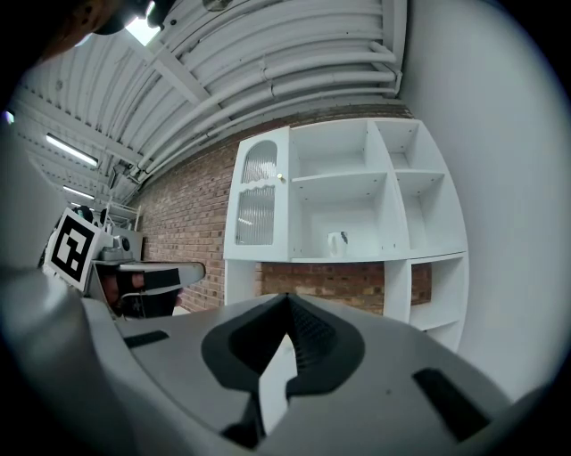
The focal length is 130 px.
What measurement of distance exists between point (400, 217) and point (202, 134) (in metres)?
1.944

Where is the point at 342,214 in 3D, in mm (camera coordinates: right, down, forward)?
(290, -71, 679)

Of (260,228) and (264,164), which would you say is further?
(264,164)

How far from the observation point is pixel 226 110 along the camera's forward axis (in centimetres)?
95.6

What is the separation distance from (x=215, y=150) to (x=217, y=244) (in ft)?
3.670

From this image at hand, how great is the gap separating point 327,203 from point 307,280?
0.447 metres

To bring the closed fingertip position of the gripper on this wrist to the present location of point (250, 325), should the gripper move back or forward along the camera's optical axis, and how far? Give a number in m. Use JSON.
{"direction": "back", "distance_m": 0.046}

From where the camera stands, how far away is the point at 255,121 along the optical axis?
1.195 metres

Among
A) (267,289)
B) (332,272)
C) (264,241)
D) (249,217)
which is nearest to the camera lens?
(264,241)

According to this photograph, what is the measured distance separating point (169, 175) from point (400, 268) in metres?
2.732

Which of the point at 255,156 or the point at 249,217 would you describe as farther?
the point at 255,156

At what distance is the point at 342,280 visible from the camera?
67.3 centimetres

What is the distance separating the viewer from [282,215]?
1.623 feet

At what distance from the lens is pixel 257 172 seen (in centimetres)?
59.3

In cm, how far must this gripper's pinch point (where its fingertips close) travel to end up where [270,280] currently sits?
75.7

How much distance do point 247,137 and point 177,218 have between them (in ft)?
3.836

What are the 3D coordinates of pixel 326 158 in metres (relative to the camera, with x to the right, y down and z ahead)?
(0.240, -0.424, 0.762)

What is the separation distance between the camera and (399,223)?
0.383 meters

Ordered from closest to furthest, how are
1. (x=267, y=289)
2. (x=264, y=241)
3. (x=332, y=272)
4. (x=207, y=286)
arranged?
(x=264, y=241) < (x=332, y=272) < (x=267, y=289) < (x=207, y=286)

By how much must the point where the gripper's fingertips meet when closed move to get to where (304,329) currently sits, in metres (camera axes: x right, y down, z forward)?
(0.019, 0.015, -0.030)

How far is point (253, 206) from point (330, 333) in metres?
0.552

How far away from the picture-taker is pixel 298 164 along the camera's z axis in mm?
713

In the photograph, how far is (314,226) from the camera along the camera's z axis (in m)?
0.714

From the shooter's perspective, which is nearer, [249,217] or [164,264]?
[164,264]

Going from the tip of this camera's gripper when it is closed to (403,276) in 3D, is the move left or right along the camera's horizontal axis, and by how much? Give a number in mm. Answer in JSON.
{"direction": "right", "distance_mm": 407}

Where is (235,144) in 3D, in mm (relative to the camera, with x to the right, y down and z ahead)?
(-542, -866, 1224)

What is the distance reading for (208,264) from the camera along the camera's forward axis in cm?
100.8
